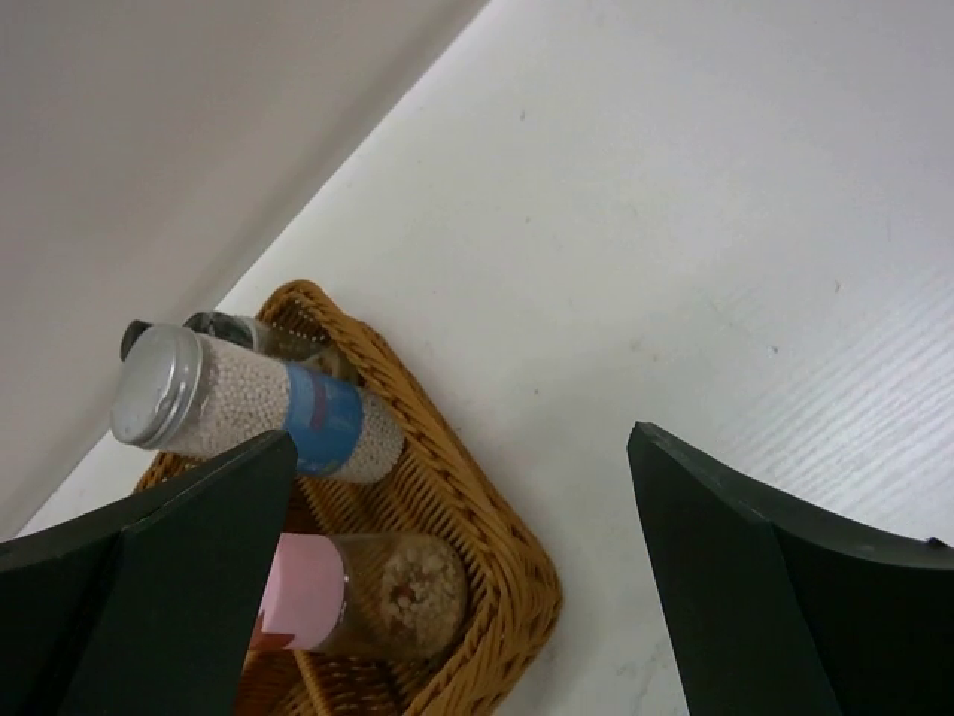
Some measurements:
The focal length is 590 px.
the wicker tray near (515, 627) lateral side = right
